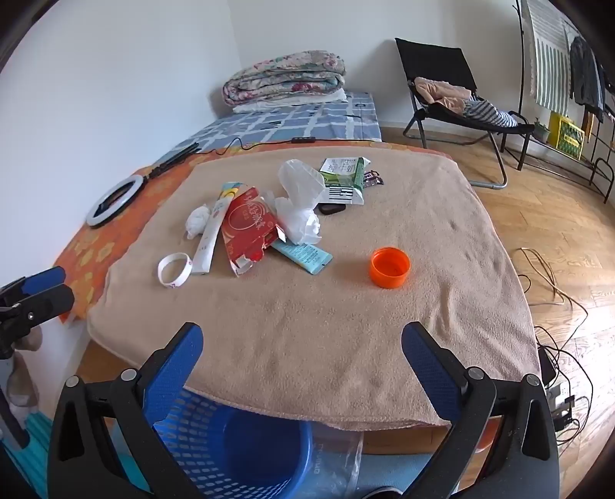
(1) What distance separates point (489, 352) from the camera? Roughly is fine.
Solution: 18 centimetres.
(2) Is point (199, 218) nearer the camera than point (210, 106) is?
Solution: Yes.
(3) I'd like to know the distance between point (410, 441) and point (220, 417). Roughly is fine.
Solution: 41 centimetres.
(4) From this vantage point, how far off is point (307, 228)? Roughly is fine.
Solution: 29 centimetres.
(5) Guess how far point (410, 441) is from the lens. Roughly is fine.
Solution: 34 centimetres.
